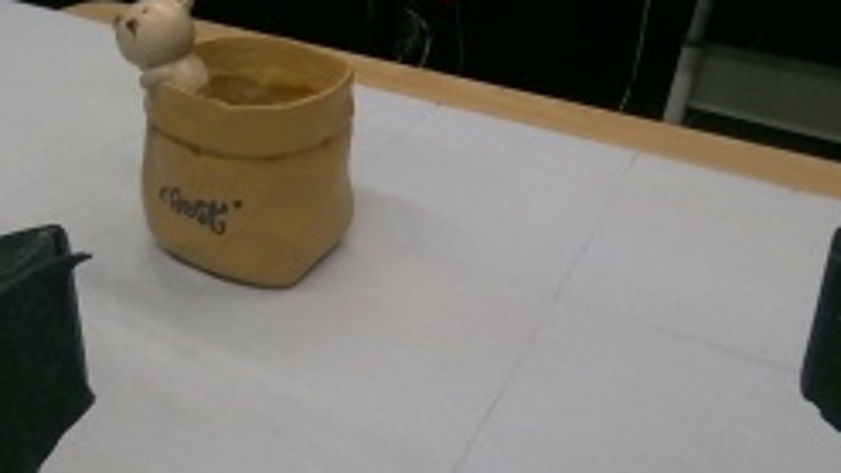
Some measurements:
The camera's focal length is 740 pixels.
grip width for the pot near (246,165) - 77 mm.
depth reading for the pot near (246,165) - 256 mm.
